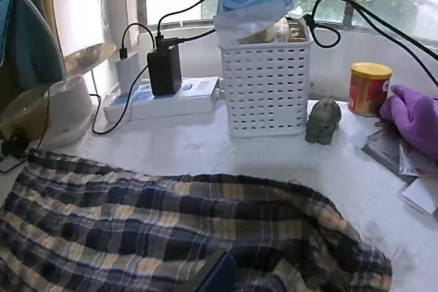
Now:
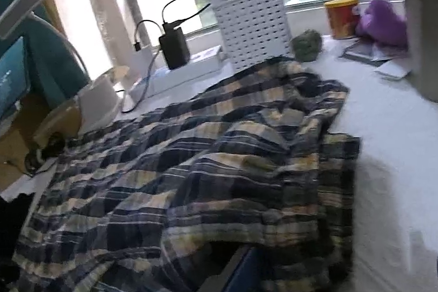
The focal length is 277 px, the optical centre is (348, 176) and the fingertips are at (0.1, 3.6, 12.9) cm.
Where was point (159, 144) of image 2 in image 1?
[138, 260]
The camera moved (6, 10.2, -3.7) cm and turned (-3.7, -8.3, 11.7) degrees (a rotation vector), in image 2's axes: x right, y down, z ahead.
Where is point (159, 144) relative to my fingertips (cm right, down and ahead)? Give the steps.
Match in image 1: (138, 260)
Lens distortion: too large to triangulate
Estimated depth ~ 20.7 cm
Right of the camera ~ -17.2 cm
Down from the camera ~ -2.9 cm
Offset = (right, down, depth) - fingertips = (-17.2, -2.9, 20.7) - (0.1, 3.6, 12.9) = (-17.3, -6.5, 7.8) cm
Between the fingers? no
